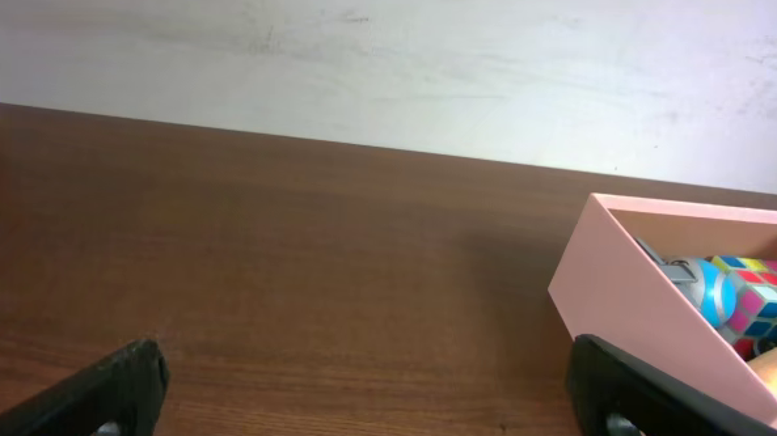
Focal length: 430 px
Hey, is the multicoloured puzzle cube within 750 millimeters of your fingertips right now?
Yes
